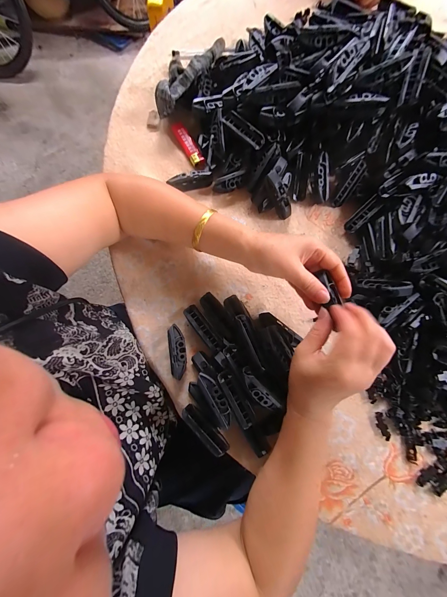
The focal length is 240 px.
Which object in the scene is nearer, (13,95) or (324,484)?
(324,484)

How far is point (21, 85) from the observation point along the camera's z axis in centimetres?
123.5

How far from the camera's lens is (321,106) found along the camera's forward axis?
0.325 metres

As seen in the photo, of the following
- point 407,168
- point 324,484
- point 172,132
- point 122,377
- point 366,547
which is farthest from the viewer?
point 366,547

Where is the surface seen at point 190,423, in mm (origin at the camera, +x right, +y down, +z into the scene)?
(-41, 158, 298)

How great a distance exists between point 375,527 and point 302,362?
0.243m

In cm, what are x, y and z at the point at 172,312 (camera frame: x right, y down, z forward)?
(-7.3, 2.0, 33.9)

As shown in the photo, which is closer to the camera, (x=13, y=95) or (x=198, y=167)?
(x=198, y=167)

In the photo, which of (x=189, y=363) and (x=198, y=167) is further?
(x=198, y=167)

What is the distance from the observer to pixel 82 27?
129.4 cm

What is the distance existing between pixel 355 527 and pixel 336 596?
3.205 feet

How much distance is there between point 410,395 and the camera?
0.307 metres

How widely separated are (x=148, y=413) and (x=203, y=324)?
5.84 inches

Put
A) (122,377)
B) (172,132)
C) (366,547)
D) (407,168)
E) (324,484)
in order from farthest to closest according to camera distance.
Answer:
(366,547)
(172,132)
(407,168)
(324,484)
(122,377)

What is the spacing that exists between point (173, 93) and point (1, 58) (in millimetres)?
1686

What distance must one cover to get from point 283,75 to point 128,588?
58.1 centimetres

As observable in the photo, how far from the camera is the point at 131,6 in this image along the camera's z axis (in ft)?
4.311

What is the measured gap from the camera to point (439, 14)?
468 mm

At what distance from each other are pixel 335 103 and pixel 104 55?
5.594ft

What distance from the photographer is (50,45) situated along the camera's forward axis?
1.299 metres

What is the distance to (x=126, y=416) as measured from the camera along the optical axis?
0.294 m

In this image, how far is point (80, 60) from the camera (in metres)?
1.314

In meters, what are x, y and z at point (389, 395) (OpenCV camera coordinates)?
(0.223, 0.129, 0.316)
